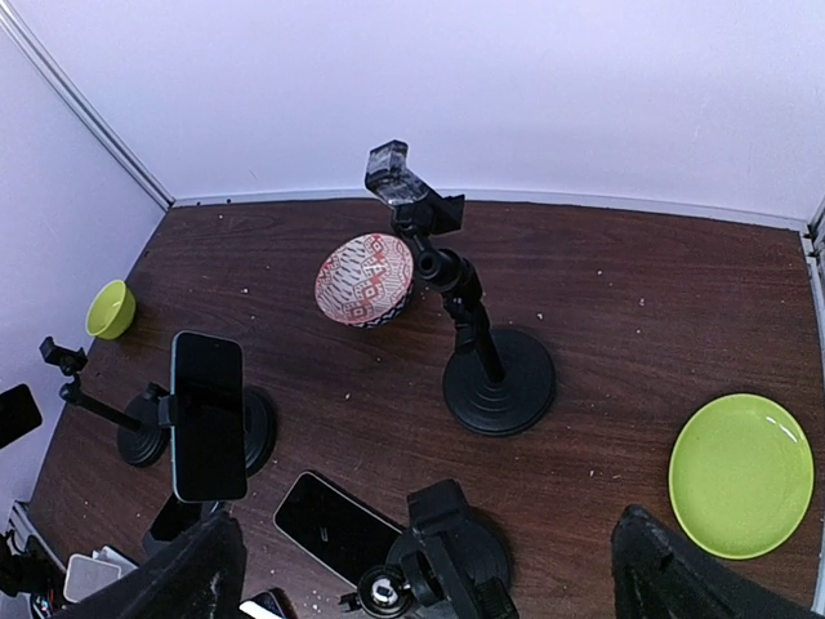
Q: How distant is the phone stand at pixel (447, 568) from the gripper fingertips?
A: Approximately 3.4 in.
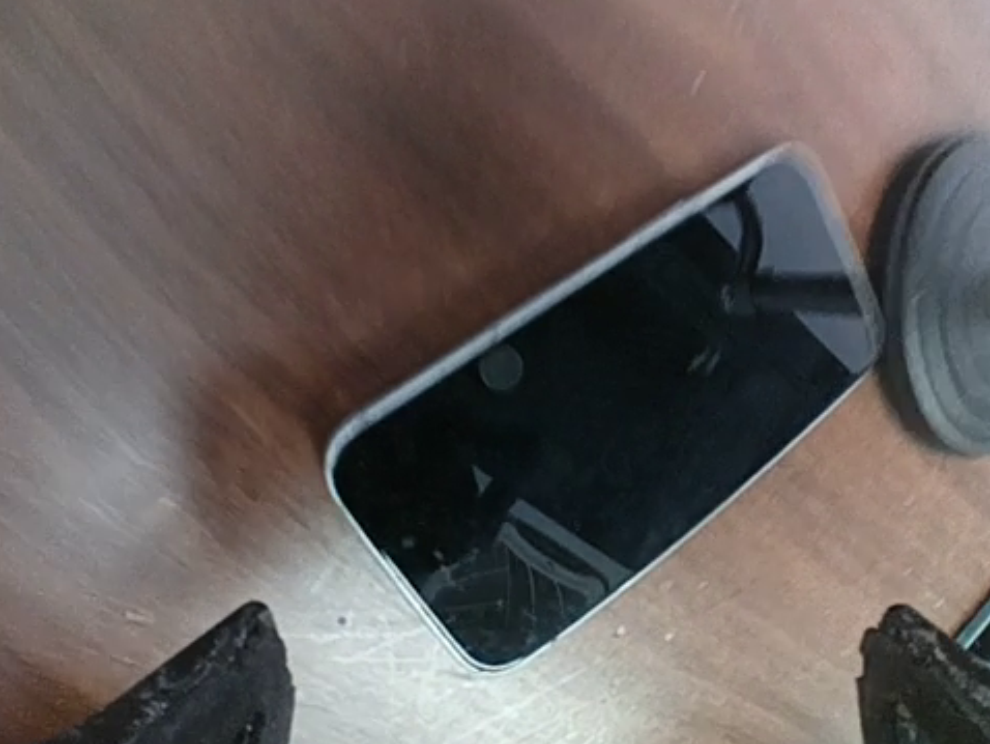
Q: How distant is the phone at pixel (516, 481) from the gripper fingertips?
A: Approximately 2.4 in.
